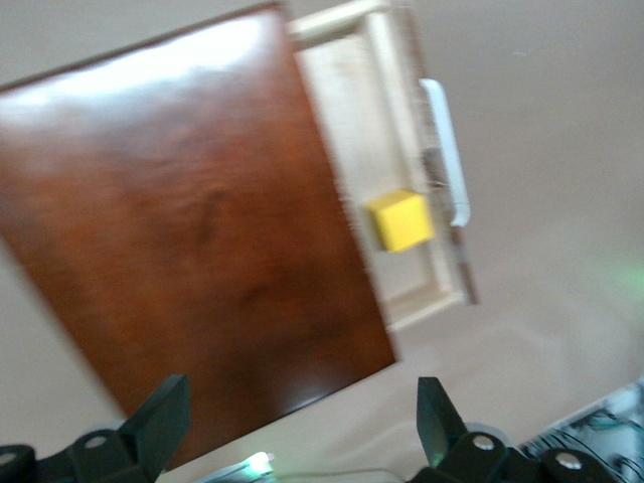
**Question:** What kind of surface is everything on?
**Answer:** A plain, pale, smooth surface

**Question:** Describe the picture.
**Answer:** A blurry wrist-camera view shows a glossy brown wooden box with an open drawer holding a yellow cube, with black gripper parts along the bottom edge.

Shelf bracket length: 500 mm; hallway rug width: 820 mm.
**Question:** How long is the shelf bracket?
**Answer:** The shelf bracket is 500 mm long.

**Question:** Is 20 cm more than the distance from the fingertips to the small bright yellow cube seen at column 401, row 220?
**Answer:** No.

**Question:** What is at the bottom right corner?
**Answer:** Part of a black gripper, with some wires

**Question:** You're trying to reach the glossy dark mahogany box seen at column 191, row 221. Move left or right?
**Answer:** left

